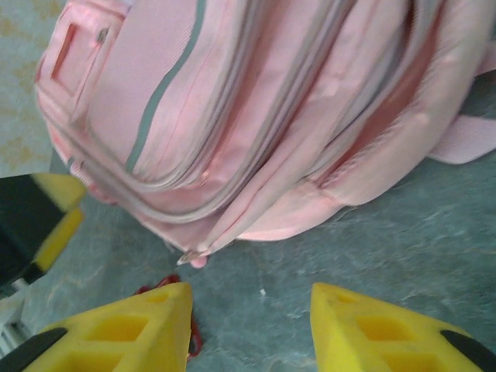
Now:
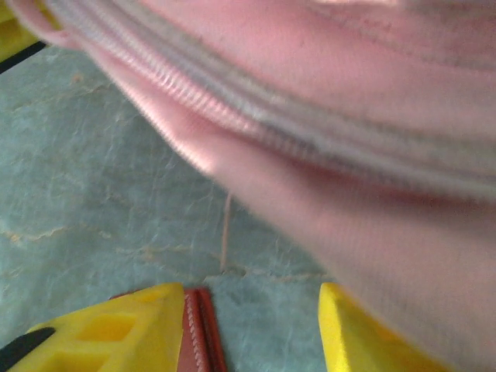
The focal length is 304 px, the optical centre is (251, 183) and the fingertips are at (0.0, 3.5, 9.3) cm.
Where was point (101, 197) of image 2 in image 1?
[118, 241]
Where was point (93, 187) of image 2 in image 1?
[114, 237]
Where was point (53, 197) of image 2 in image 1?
[94, 250]
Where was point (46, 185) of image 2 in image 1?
[89, 244]
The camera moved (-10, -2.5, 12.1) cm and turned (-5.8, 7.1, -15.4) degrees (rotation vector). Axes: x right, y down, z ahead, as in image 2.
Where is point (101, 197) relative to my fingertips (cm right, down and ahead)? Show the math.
In image 1: (118, 241)
Lens distortion: small
Without the rotation = (118, 241) rotated by (5.8, -7.1, 15.4) degrees = (65, 168)
Disparity in x = 65 − 101 = -36 px
Pixels from centre = 65 − 251 = -186 px
Depth = (focal length × move right − pixels from centre × move ahead) / disparity = (304 × (-10) − (-186) × 12.1) / (-36) = (-3040 − (-2250.6)) / (-36) = -789.4 / (-36) = 21.9 cm
Right of the camera = (x − centre x) × depth / focal length = (101 − 251) × 21.9 / 304 = -10.8 cm
Down from the camera = (y − centre y) × depth / focal length = (197 − 183) × 21.9 / 304 = 1.0 cm
From the fingertips = (right, down, depth) − fingertips = (-10.8, 1.0, 21.9) − (0.0, 3.5, 9.3) = (-10.8, -2.5, 12.6) cm
Between the fingers? no
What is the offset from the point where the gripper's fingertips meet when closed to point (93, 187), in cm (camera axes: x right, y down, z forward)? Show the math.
In image 1: (114, 237)
Lens distortion: small
Without the rotation = (114, 237) rotated by (5.8, -7.1, 15.4) degrees = (61, 163)
Disparity in x = 61 − 93 = -32 px
Pixels from centre = 61 − 251 = -190 px
Depth = (focal length × move right − pixels from centre × move ahead) / disparity = (304 × (-10) − (-190) × 12.1) / (-32) = (-3040 − (-2299)) / (-32) = -741 / (-32) = 23.2 cm
Right of the camera = (x − centre x) × depth / focal length = (93 − 251) × 23.2 / 304 = -12.1 cm
Down from the camera = (y − centre y) × depth / focal length = (187 − 183) × 23.2 / 304 = 0.3 cm
From the fingertips = (right, down, depth) − fingertips = (-12.1, 0.3, 23.2) − (0.0, 3.5, 9.3) = (-12.1, -3.2, 13.9) cm
Between the fingers? no
